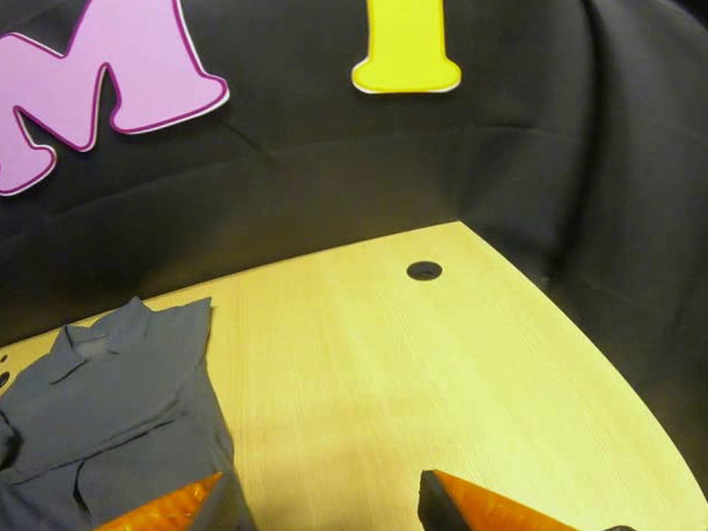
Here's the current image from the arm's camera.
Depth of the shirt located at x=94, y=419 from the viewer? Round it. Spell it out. thirty-five centimetres
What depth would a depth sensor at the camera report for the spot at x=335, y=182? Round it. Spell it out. fifty-four centimetres
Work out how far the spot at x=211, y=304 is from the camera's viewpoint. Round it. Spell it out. fifty-seven centimetres
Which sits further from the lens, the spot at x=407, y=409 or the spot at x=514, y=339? the spot at x=514, y=339
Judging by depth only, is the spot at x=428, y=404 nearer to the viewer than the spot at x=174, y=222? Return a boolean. true
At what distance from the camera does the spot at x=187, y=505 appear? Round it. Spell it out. nine centimetres
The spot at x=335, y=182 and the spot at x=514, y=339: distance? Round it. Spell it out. thirty-six centimetres
